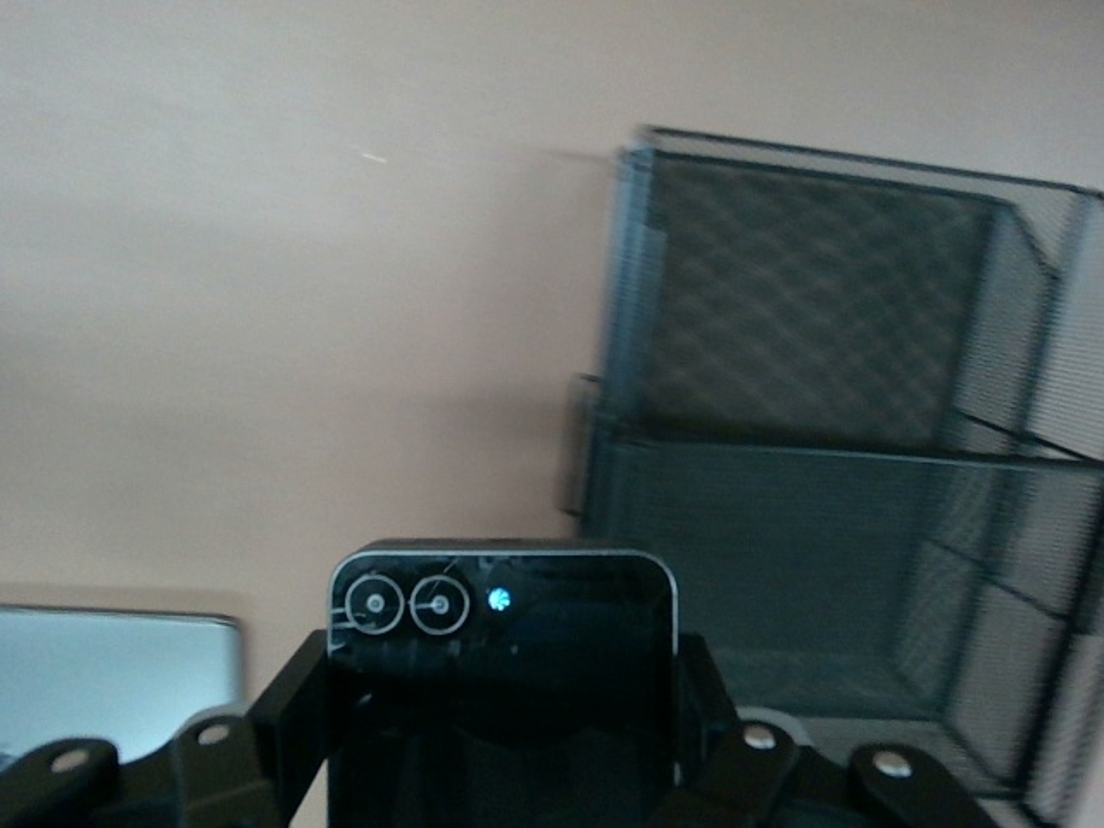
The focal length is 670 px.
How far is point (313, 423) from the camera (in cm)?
41.0
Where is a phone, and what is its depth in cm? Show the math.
Pixel: (504, 668)
Edge pixels: (332, 683), (673, 683)
Span in pixels = 673 - 332 = 341 px
Real span: about 7.0 cm
Distance = focal length * real span / span in pixels = 670 * 7.0 / 341 = 13.8 cm
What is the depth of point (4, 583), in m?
0.42
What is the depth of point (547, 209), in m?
0.39
